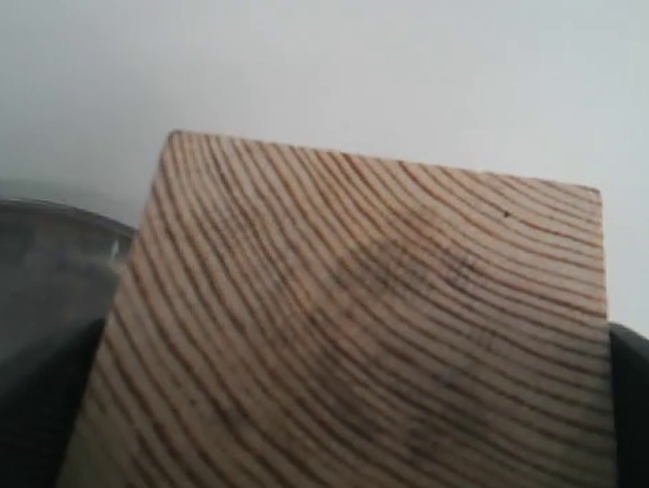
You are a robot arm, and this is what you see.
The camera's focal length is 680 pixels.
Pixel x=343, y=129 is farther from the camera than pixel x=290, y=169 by 21.2 cm.
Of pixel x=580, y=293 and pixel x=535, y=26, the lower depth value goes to pixel x=580, y=293.
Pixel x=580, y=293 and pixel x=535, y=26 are 27.4 cm apart.
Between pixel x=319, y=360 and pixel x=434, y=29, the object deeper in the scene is pixel x=434, y=29.
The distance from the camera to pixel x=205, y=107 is 31.4 cm.
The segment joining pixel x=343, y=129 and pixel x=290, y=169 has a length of 21.7 cm.
